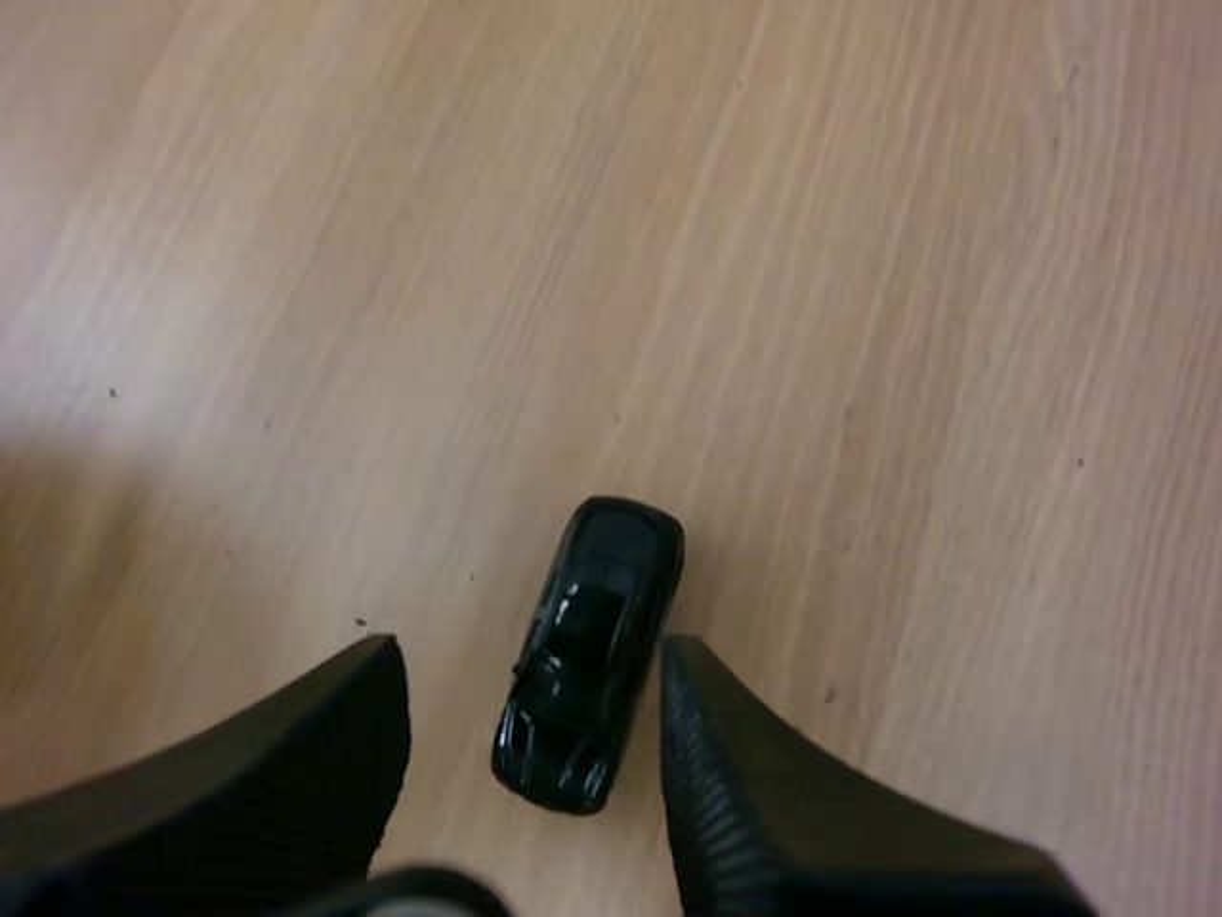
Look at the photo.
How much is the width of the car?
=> 2.6 cm
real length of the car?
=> 6.7 cm
